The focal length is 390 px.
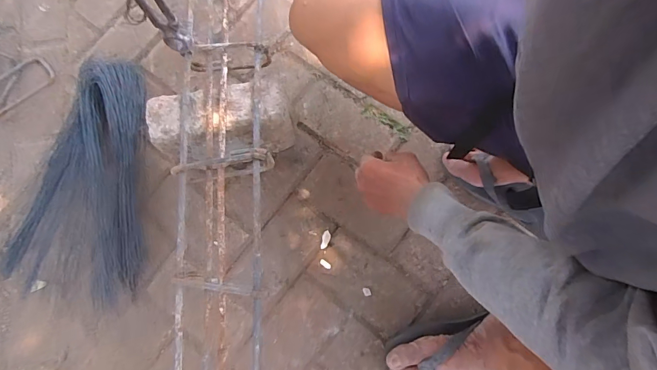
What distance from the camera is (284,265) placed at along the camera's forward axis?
0.69 m

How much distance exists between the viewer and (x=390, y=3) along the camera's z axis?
486mm

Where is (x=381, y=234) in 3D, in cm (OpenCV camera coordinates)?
(9.4, 8.7, 70.2)

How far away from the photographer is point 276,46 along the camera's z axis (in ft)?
2.51

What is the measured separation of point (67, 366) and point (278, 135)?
528mm

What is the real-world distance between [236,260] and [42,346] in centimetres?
35.6

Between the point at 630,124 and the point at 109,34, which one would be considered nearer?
the point at 630,124

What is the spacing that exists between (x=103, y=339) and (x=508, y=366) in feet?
2.12

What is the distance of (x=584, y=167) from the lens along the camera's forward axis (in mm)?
245

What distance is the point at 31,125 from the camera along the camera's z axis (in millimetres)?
727

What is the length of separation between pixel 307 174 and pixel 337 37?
0.901 feet

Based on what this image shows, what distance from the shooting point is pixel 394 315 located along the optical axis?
0.67 metres

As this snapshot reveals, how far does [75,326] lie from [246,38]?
611 millimetres

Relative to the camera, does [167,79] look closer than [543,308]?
No

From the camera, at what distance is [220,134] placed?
572mm

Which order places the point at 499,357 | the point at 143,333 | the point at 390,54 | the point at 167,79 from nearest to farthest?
the point at 390,54 < the point at 499,357 < the point at 143,333 < the point at 167,79

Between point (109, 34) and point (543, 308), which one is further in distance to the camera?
point (109, 34)

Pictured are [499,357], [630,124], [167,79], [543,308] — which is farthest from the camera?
[167,79]

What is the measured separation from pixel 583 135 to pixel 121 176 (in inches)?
27.27

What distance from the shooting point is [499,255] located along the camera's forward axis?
0.39 meters

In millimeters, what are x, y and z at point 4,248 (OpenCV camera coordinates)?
(-576, 113, 690)

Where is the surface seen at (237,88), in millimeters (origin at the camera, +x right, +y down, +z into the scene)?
(-137, -144, 587)

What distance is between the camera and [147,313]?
2.234ft
